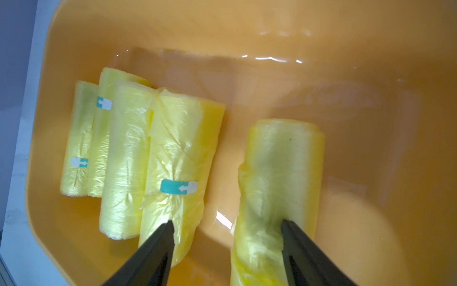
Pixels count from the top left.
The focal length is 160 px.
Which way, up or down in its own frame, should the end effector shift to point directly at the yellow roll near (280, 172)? up
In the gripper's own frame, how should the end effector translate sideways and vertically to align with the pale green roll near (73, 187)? 0.189 m left / 0.049 m down
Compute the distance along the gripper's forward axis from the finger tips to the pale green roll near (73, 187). 0.088 m
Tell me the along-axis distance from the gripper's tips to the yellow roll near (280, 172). 0.018 m
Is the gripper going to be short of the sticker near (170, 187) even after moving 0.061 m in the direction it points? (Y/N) N
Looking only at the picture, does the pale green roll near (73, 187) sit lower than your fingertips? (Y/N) N
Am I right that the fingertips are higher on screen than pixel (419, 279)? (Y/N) Y
